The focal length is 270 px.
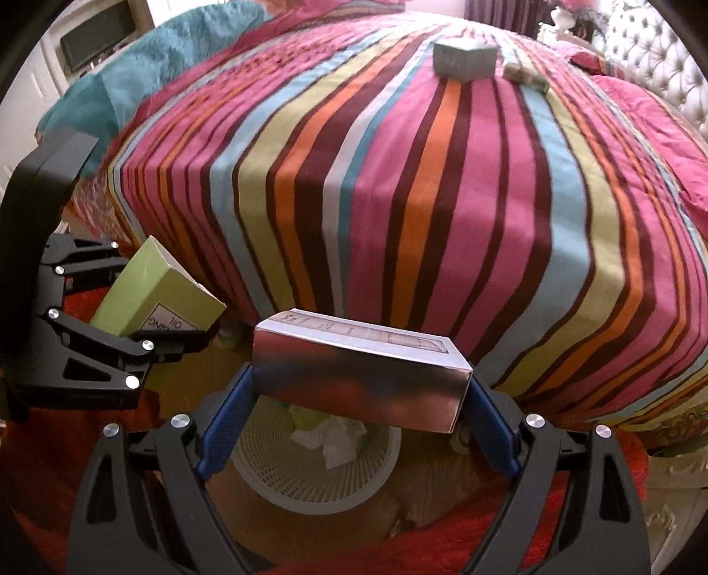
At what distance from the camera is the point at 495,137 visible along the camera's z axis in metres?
0.17

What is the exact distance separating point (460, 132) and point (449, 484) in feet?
2.04

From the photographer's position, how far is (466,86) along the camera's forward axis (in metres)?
0.22

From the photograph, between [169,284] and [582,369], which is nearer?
[169,284]

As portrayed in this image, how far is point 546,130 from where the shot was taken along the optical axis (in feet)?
0.59

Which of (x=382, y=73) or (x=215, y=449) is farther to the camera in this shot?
(x=382, y=73)

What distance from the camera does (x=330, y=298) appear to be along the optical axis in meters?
0.25

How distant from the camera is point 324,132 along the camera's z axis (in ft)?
0.60

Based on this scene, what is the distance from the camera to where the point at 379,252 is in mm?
180

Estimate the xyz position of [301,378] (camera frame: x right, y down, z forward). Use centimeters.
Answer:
(-2.1, 3.2, 9.7)

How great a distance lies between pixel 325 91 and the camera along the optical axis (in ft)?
0.71

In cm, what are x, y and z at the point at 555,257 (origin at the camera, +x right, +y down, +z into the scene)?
(12.1, -2.1, 13.4)

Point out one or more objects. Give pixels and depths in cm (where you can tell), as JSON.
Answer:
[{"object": "tufted headboard", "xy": [664, 67]}, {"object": "shiny silver box", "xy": [359, 381], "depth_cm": 9.4}, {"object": "small wrapper", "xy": [525, 75]}, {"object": "striped bed", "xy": [443, 186], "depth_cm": 15.4}, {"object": "green box", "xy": [155, 294], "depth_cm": 11.7}, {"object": "white mesh waste basket", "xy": [283, 478]}]

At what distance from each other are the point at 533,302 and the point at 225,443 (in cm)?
18.6

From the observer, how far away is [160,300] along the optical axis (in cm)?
12.1

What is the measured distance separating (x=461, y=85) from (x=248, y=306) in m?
0.38

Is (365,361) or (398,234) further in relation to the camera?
(398,234)

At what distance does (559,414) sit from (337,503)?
0.32 meters
